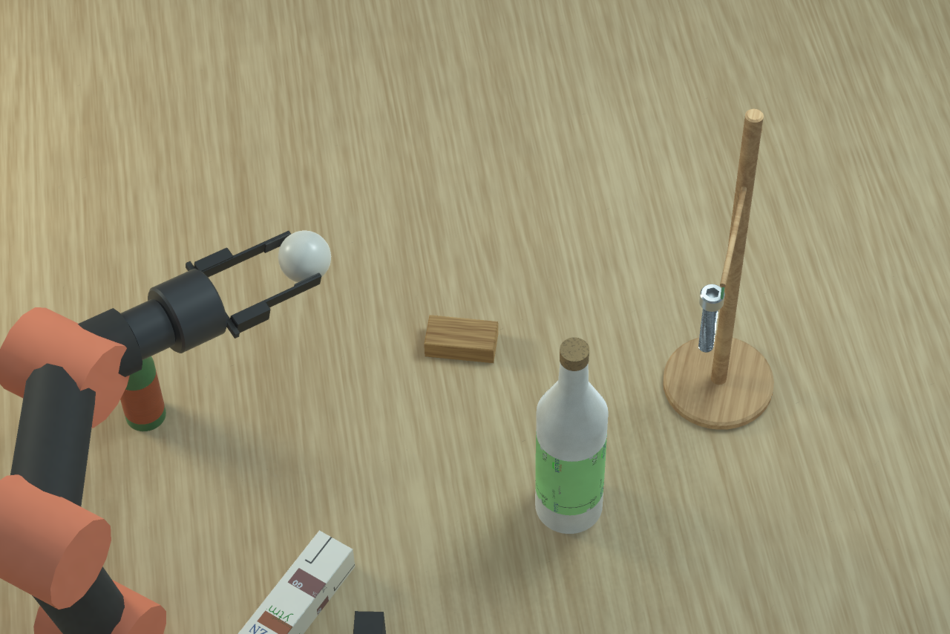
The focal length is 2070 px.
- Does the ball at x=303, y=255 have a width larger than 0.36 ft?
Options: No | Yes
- No
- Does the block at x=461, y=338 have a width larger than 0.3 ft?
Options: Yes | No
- No
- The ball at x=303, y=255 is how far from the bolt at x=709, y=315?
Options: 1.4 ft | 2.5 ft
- 1.4 ft
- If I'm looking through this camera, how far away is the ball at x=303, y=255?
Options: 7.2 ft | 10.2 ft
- 7.2 ft
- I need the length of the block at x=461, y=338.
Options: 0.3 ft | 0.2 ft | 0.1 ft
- 0.3 ft
